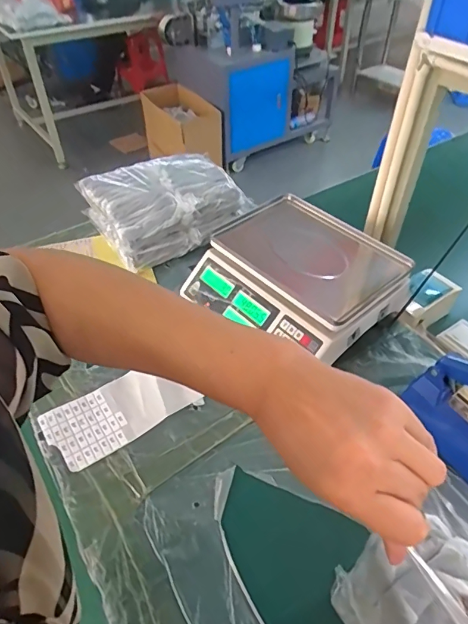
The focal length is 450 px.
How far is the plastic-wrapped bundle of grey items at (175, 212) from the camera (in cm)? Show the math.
Opposite edges: (98, 231), (233, 181)
Real span ~ 29.0 cm
Span in pixels = sqrt((233 - 98)**2 + (231 - 181)**2) = 144 px
Distance = focal length * real span / span in pixels = 450 * 29.0 / 144 = 90.6 cm
